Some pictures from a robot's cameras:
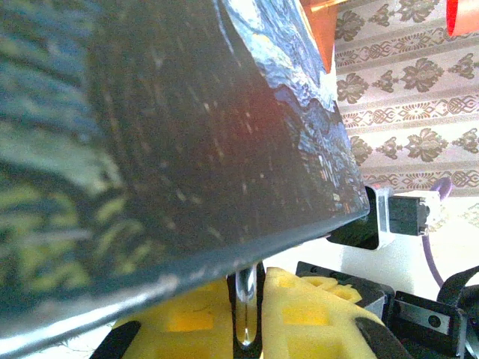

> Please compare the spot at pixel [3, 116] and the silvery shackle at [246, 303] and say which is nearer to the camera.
The spot at pixel [3, 116].
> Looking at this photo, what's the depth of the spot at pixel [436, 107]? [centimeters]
57 centimetres.
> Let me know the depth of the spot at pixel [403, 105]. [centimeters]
59 centimetres.
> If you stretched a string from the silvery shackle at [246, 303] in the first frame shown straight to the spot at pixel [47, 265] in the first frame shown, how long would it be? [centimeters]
5 centimetres.
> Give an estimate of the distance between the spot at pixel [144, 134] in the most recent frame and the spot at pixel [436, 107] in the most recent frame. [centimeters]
67 centimetres.
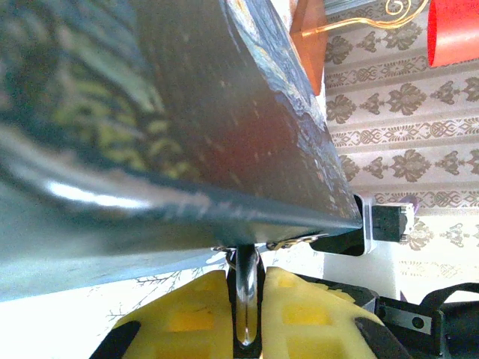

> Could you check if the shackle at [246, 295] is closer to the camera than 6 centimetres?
No.
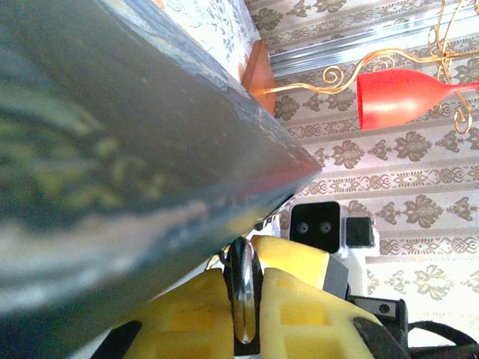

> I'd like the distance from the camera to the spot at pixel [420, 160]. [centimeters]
61 centimetres.
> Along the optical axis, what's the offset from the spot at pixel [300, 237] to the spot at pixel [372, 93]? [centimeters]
17 centimetres.
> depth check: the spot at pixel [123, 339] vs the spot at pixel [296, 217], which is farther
The spot at pixel [296, 217].
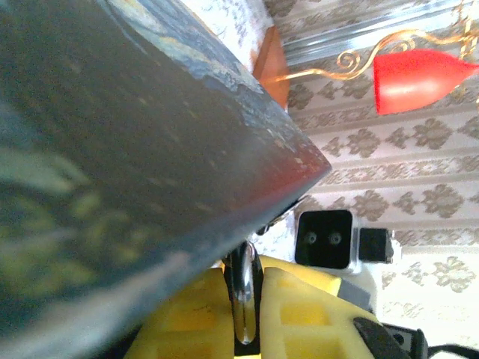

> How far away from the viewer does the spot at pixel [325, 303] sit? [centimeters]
7 centimetres.
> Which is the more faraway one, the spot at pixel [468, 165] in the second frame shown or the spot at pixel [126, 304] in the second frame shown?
The spot at pixel [468, 165] in the second frame shown.
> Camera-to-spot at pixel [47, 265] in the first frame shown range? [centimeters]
3 centimetres.
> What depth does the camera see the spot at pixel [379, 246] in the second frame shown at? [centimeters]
19 centimetres.
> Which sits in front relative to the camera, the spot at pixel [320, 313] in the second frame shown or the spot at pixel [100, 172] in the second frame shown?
The spot at pixel [100, 172] in the second frame shown.
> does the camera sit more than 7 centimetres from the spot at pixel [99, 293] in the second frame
Yes.
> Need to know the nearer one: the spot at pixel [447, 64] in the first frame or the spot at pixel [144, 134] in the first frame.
The spot at pixel [144, 134] in the first frame.
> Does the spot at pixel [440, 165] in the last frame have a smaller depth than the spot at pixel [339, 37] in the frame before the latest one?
Yes.
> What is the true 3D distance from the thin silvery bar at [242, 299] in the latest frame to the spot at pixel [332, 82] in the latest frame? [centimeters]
72 centimetres.
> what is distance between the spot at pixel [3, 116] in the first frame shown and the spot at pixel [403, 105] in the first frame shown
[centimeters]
68 centimetres.
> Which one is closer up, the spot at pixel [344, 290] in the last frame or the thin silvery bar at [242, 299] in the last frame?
The thin silvery bar at [242, 299] in the last frame.
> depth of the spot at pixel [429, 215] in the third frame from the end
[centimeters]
57 centimetres.
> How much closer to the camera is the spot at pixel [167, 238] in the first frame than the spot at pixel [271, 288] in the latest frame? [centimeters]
3 centimetres.
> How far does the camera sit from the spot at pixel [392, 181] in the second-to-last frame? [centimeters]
62 centimetres.
